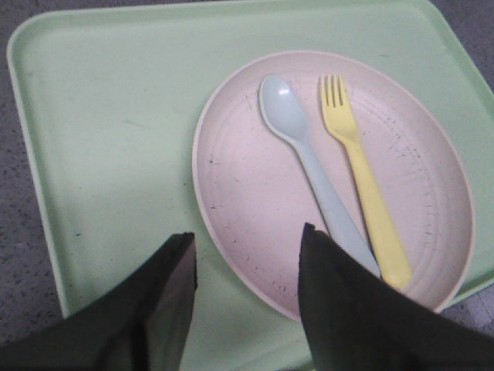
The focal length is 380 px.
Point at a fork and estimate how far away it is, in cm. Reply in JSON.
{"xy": [340, 123], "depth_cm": 29.5}
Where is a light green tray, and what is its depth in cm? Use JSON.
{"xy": [113, 84], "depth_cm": 26.0}
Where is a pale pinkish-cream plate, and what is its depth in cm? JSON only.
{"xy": [256, 200], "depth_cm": 25.1}
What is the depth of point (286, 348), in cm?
22.0
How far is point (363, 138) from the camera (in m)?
0.30
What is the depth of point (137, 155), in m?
0.24
